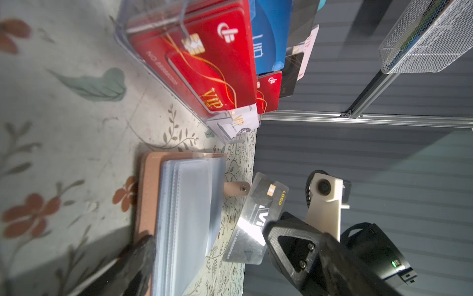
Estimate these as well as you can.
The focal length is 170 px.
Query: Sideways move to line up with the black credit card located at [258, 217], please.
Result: 3.0 centimetres right
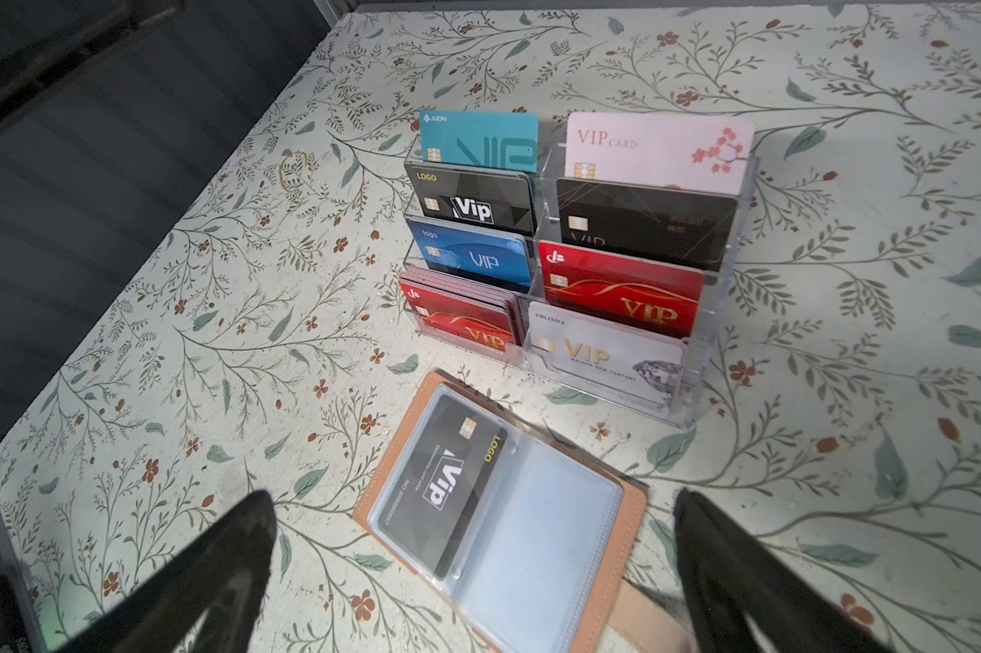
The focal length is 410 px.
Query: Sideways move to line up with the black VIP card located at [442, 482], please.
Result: 1.9 centimetres left
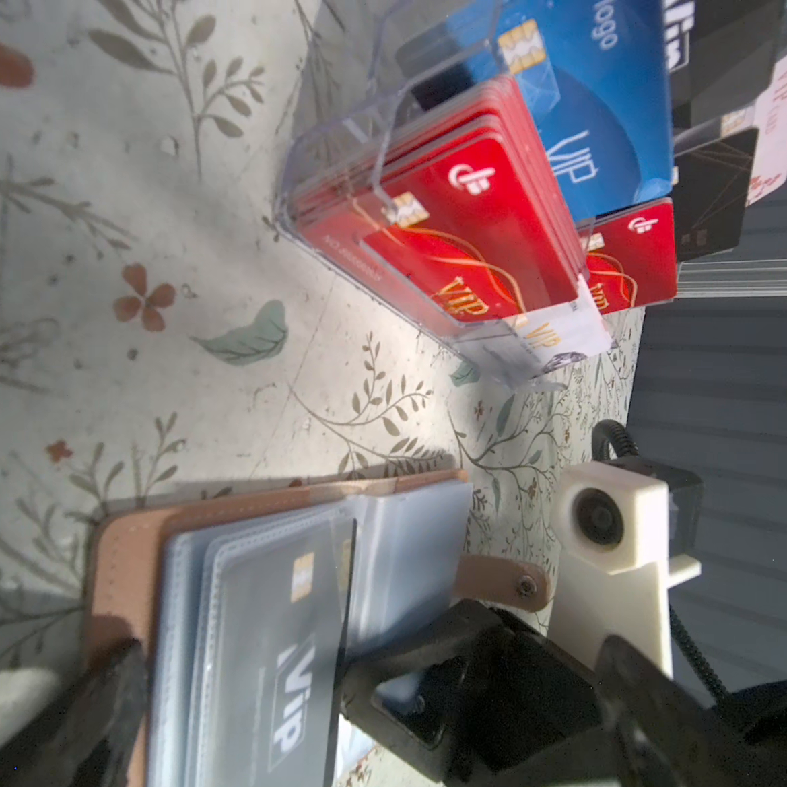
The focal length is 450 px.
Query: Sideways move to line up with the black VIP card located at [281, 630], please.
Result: 2.3 centimetres left
